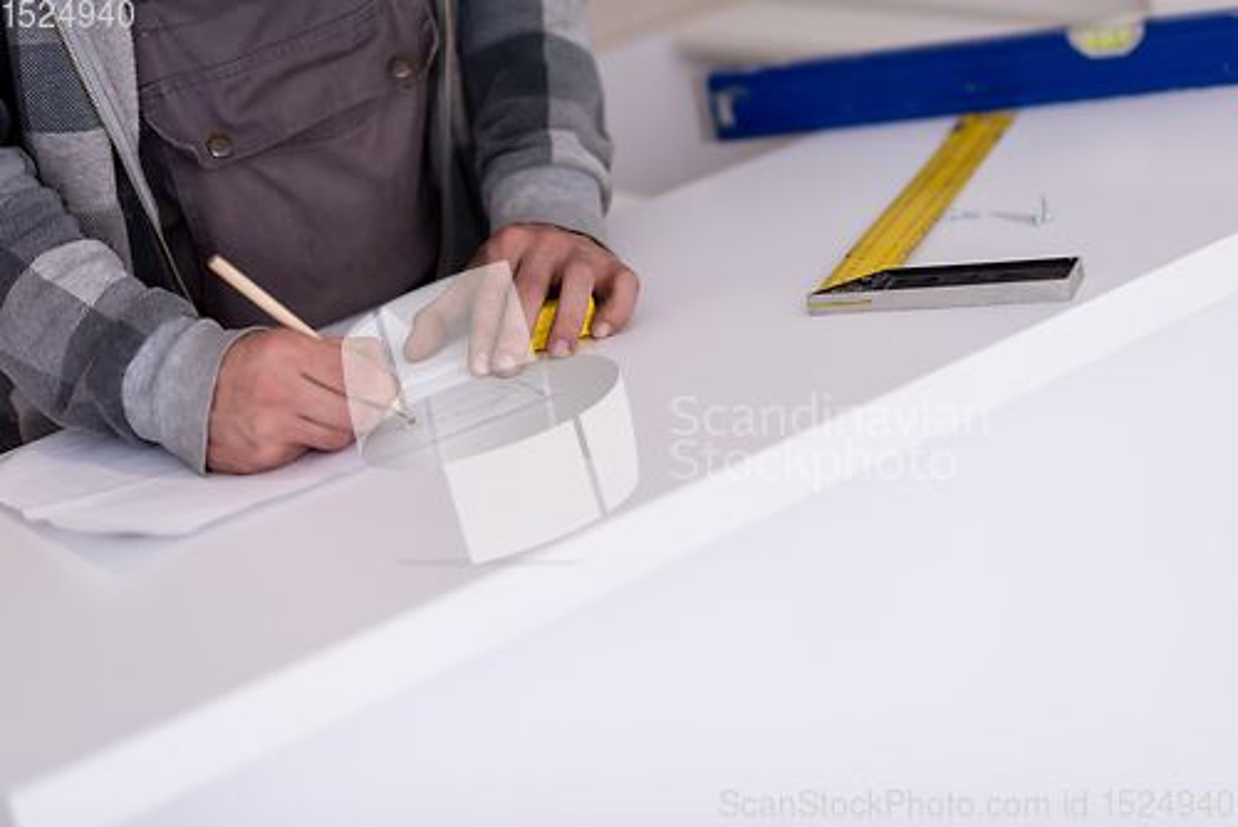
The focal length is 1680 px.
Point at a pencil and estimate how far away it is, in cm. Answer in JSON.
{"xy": [276, 310], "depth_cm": 95.8}
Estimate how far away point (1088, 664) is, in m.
1.01
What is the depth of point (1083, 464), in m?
0.98
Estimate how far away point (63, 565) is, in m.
0.89
